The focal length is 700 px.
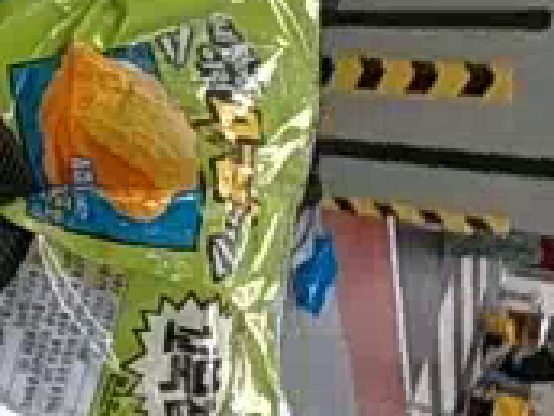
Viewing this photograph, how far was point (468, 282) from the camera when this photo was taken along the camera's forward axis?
7.89 m

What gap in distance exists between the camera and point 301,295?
9.751ft

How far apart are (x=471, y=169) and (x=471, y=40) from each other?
1.05 meters

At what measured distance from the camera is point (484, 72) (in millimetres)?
2354

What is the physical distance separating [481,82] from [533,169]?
0.85 metres

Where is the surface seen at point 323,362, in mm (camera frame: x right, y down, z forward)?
(225, 767, 3483)

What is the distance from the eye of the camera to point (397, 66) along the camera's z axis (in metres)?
2.46

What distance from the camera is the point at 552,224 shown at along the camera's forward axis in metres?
2.62

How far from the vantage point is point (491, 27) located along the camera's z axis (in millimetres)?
2213

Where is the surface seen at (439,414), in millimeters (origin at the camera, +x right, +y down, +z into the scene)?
(1690, 2162, 7398)

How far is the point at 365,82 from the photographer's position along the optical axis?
251.7 cm

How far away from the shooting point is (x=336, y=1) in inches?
116.29
